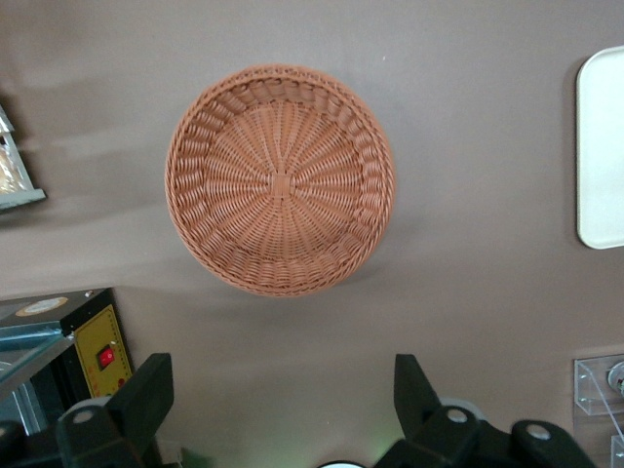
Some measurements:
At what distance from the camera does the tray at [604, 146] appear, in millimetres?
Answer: approx. 512 mm
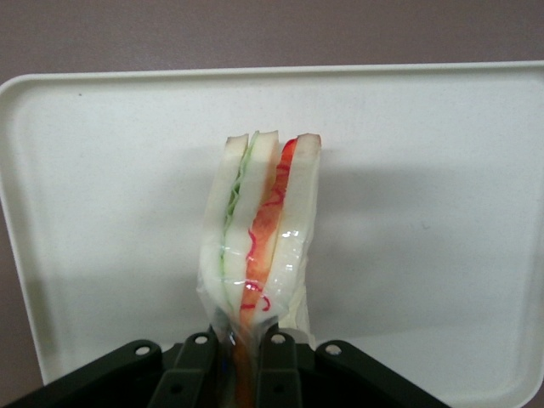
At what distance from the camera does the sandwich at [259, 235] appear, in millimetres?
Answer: approx. 134 mm
